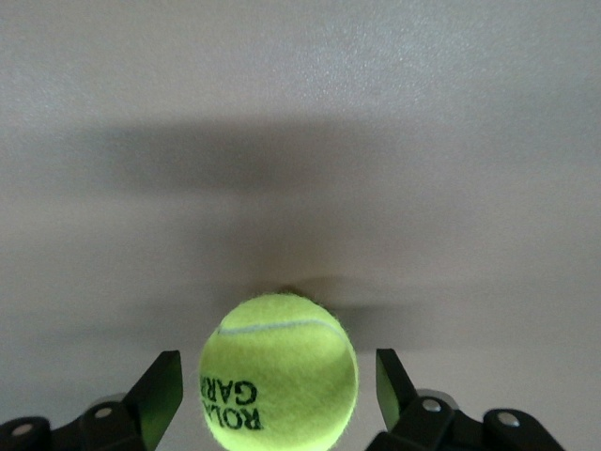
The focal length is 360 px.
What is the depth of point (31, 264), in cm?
17.3
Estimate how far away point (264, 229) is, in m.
0.166
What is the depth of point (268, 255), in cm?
17.1
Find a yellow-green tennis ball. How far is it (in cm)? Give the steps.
Pixel: (280, 373)
Edges: (199, 372), (357, 372)
Size in the image = 357 − 199 = 158 px
True size ≈ 6.2 cm
Distance = focal length × true size / size in the image = 360 × 6.2 / 158 = 14.1 cm
